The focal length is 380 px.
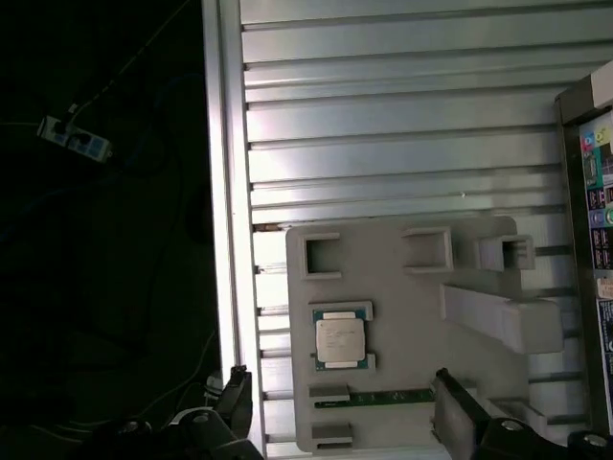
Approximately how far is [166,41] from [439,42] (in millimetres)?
1096

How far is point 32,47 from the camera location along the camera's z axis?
121.0 cm

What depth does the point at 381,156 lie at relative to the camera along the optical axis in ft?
1.20

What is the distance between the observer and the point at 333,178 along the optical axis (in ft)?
1.20

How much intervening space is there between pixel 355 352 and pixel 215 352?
92.0cm

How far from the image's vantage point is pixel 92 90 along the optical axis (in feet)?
3.93

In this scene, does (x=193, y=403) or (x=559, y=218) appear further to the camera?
(x=193, y=403)

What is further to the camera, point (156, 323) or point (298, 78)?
point (156, 323)

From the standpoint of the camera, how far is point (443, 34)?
0.37 meters

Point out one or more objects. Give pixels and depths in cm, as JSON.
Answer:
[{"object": "small silvery square cpu", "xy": [341, 341], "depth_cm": 33.8}, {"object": "grey moulded holder", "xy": [402, 307], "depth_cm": 35.2}]

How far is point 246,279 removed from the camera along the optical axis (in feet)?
1.19

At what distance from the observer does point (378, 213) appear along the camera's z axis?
0.36 meters

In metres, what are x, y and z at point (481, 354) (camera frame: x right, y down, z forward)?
(0.164, 0.109, 0.351)

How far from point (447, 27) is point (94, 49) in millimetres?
1232

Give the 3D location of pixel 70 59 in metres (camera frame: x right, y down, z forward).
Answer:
(-0.752, -0.569, 1.204)

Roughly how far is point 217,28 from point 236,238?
0.683 ft

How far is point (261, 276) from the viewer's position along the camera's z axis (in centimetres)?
36.3

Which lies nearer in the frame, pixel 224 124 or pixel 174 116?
pixel 224 124
